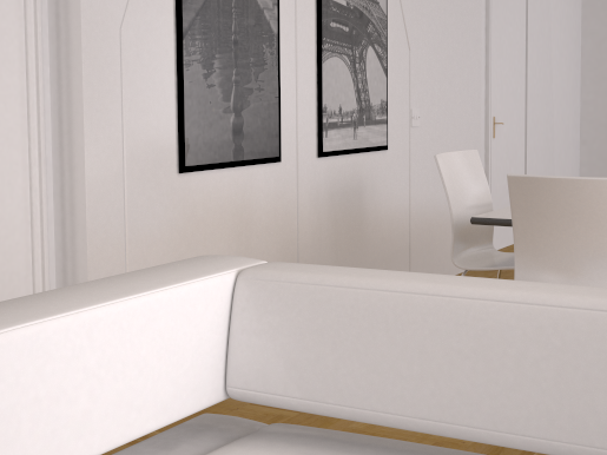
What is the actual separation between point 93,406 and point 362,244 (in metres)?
4.05

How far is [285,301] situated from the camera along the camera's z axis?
2.01 metres

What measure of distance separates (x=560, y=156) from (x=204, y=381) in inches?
305

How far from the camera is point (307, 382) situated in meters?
1.97

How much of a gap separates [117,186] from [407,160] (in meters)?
2.58

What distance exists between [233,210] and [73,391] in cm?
297

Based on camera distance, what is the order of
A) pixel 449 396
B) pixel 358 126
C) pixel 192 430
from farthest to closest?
pixel 358 126
pixel 192 430
pixel 449 396

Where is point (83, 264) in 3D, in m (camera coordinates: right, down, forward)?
(-0.82, 0.14, 3.88)

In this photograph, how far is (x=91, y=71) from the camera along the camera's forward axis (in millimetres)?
3813

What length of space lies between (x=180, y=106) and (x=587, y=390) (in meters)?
2.84

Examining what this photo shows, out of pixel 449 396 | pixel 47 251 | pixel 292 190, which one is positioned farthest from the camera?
pixel 292 190

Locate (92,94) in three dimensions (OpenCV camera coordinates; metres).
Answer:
(-0.78, -0.49, 3.83)

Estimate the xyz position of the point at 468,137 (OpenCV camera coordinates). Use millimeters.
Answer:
(1105, -605, 6981)

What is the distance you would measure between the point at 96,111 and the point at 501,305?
7.87ft

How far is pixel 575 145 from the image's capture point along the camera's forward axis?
9678 mm

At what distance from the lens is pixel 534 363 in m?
1.75

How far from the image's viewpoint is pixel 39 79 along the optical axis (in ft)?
12.4

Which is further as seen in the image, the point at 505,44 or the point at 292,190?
the point at 505,44

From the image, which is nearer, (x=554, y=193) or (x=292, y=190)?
(x=554, y=193)

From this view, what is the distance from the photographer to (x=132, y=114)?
4.03 m

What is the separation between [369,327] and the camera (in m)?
1.91

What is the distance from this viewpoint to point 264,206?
4.87 meters

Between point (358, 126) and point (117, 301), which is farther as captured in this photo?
point (358, 126)
